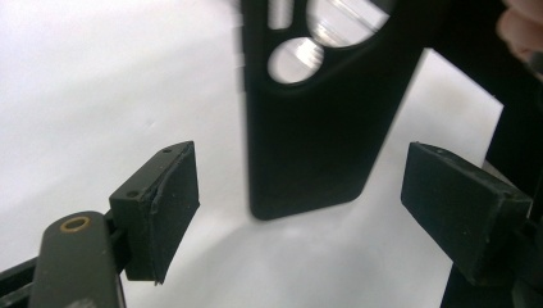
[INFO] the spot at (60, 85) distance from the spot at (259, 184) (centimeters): 16.7
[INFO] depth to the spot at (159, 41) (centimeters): 24.7
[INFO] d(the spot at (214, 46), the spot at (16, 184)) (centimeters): 18.7
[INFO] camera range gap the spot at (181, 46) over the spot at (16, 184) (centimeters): 9.6
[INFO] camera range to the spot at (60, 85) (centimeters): 19.6
